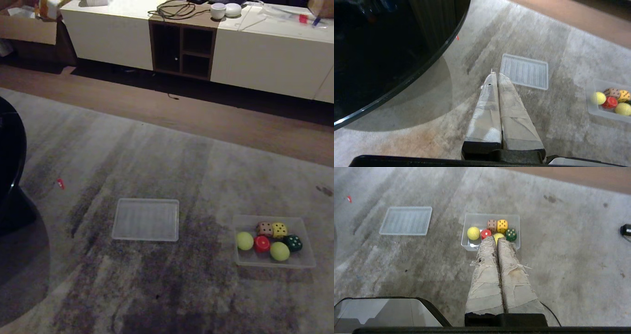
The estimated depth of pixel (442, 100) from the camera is 73.6 centimeters.
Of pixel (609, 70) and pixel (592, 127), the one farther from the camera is pixel (609, 70).
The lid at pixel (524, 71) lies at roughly 84.8 centimeters from the camera.
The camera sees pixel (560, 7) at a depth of 115.5 centimeters.
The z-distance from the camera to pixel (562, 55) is 92.9 centimeters.
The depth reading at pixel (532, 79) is 83.0 centimeters.
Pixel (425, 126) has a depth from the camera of 67.7 centimeters.
